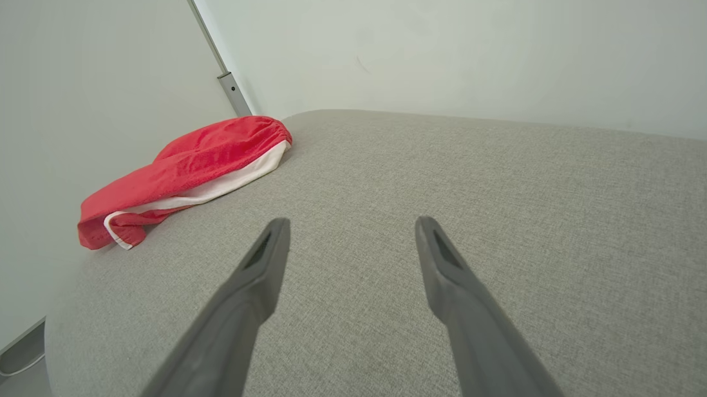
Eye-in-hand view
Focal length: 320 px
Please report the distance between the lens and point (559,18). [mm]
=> 364
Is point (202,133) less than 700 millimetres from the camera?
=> yep
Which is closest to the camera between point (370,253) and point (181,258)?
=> point (370,253)
